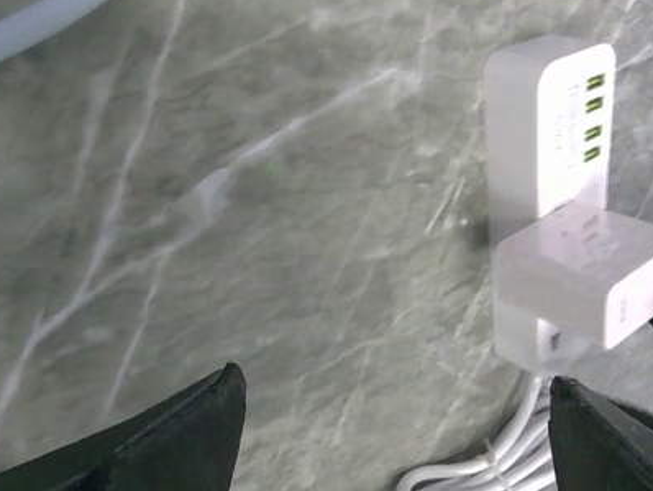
Operator: Give the along-axis distance from the fingertip plane to the white plug near (593, 270). Measure in cm. Format: JSON
Robot: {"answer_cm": 8}
Operator: In this picture, the white plug near (593, 270) is left of the gripper or right? Format: JSON
Robot: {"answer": "right"}
